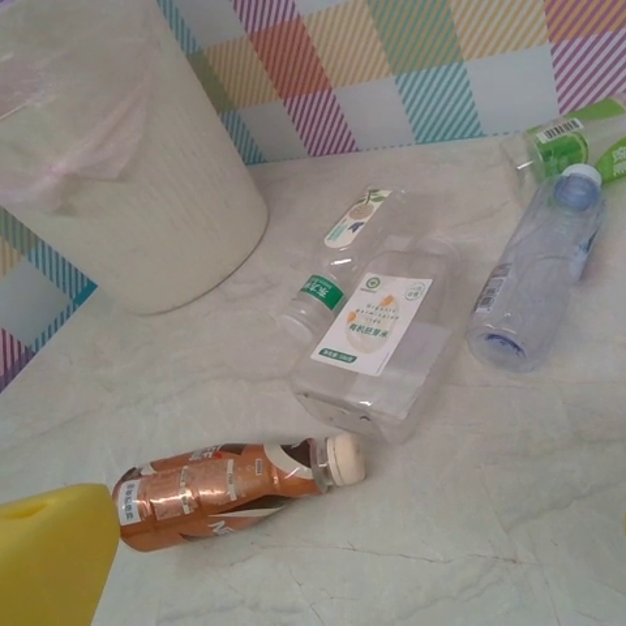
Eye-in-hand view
(1) To move the brown bottle at (217, 485) toward the frame edge it is already nearest, should the wrist yaw left or right?
Solution: right
(2) Measuring horizontal pixel position from the image's left edge, is the small green-labelled bottle at (331, 265) farther from that edge than the bluish bottle at (536, 266)?
Solution: no
(3) Working left-to-right across the frame, which of the bluish bottle at (536, 266) and the brown bottle at (217, 485) gets handled last, the bluish bottle at (536, 266) or the brown bottle at (217, 485)?
Solution: the bluish bottle
